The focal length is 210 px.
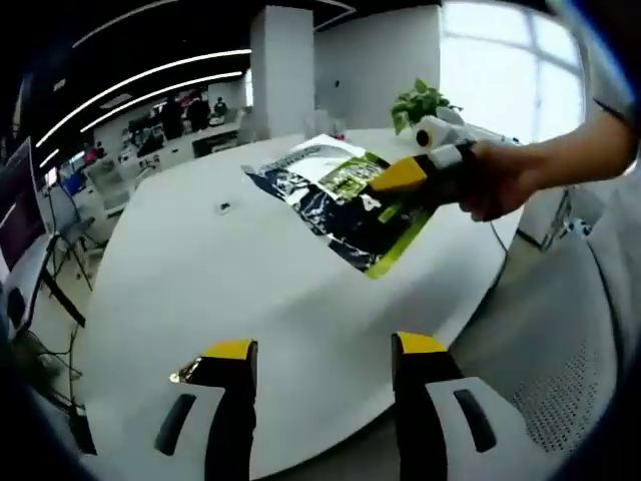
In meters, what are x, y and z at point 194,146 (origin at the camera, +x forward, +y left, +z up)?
(1.913, 1.469, 1.065)

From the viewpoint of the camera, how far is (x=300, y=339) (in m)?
0.20

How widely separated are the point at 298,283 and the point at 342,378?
0.13 meters

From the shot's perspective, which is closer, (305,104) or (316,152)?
(316,152)

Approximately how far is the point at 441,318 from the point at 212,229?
39.7 cm

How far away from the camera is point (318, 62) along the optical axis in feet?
8.74

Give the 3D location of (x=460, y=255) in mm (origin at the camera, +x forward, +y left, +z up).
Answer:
(296, -222, -23)

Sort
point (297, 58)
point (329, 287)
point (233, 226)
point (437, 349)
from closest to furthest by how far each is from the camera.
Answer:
point (437, 349) < point (329, 287) < point (233, 226) < point (297, 58)

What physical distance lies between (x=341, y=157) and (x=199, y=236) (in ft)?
0.98

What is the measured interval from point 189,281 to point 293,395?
8.52 inches

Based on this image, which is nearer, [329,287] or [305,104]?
[329,287]

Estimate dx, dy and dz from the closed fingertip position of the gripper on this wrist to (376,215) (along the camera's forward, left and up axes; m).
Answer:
(0.032, -0.042, 0.069)

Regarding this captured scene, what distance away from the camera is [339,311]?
23.0 centimetres

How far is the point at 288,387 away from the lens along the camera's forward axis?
0.527 ft

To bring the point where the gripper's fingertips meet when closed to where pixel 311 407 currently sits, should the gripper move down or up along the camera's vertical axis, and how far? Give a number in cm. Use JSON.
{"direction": "down", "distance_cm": 9.6}

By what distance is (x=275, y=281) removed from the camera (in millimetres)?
267

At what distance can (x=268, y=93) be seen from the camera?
222.1 centimetres

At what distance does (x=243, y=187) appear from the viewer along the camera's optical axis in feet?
1.68

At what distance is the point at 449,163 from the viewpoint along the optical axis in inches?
6.24

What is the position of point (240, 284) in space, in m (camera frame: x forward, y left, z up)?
(0.261, 0.110, -0.057)

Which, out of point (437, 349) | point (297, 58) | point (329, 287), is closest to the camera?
point (437, 349)

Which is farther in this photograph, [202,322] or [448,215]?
[448,215]

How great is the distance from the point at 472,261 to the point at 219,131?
104.85 inches

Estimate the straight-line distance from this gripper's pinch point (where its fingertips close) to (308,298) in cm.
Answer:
12.4

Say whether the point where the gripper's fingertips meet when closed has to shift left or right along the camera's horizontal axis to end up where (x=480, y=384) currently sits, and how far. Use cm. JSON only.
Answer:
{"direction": "right", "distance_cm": 6.4}

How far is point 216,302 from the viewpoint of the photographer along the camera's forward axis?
0.24m

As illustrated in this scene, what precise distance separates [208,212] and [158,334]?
0.29 m
